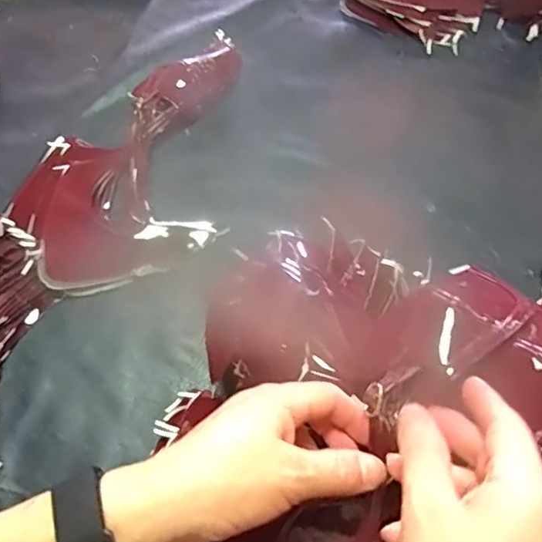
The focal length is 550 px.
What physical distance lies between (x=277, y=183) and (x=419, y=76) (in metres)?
0.236

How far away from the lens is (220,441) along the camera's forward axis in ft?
0.946

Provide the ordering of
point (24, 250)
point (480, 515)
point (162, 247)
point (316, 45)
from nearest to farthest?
1. point (480, 515)
2. point (24, 250)
3. point (162, 247)
4. point (316, 45)

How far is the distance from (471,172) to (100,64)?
1.643 ft

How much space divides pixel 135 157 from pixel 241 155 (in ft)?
0.408

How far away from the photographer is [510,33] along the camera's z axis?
71.5 centimetres

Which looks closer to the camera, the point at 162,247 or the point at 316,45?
the point at 162,247

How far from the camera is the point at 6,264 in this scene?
517 mm

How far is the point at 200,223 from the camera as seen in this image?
0.612 m

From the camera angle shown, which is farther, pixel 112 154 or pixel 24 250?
pixel 112 154

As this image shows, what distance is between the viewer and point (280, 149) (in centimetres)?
63.6

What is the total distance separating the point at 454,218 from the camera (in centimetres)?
62.7

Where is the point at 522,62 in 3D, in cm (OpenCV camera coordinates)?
(31.2, -26.2, 69.7)

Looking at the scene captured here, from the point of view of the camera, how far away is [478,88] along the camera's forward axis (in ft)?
2.254

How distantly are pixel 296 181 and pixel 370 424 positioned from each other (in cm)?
34.2

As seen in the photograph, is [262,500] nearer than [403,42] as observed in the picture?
Yes

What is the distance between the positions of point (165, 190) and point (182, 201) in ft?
0.077

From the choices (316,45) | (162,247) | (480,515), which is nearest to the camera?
(480,515)

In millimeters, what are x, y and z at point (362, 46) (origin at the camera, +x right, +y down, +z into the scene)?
(118, -289, 695)

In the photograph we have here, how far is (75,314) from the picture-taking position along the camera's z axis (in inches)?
22.31

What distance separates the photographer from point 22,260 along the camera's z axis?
0.534 m

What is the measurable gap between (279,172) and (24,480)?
0.410 metres

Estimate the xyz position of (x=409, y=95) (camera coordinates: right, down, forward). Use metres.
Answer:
(0.169, -0.217, 0.679)
